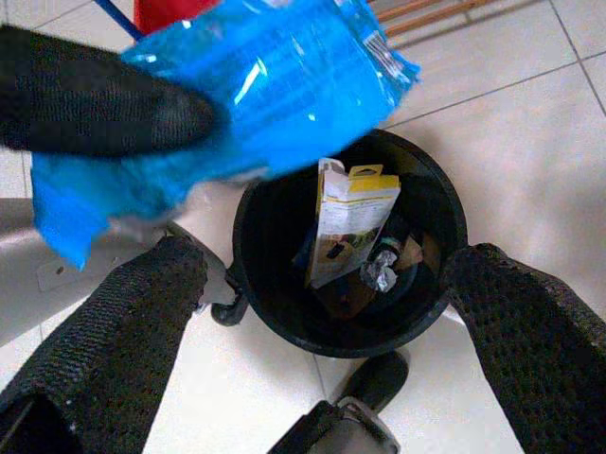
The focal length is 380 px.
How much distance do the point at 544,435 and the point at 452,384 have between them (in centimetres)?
57.0

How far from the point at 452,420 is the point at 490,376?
571mm

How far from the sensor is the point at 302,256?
0.570 m

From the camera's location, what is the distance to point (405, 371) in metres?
0.580

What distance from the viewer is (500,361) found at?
0.081 meters

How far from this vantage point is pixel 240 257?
1.440 feet

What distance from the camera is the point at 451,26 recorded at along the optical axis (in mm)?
644

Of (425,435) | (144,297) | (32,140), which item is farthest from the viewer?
(425,435)

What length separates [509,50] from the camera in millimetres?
623

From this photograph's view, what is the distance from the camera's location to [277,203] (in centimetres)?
51.8

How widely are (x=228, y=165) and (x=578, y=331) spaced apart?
4.84 inches

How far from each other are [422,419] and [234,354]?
31.5cm

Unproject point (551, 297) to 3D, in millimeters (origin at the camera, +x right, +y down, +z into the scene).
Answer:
(45, 14, 68)

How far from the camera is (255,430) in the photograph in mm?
627

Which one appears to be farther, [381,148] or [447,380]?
[447,380]

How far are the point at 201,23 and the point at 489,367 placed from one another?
144 millimetres

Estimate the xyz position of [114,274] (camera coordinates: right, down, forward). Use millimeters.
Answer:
(-36, 11, 75)

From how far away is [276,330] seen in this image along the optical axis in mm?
408

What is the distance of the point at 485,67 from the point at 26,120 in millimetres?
680

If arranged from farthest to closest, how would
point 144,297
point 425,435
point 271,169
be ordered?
point 425,435, point 271,169, point 144,297

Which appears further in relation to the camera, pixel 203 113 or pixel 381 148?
pixel 381 148

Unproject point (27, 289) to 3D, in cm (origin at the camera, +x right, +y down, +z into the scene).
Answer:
(-16.3, 4.3, 23.0)

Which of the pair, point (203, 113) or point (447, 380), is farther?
point (447, 380)
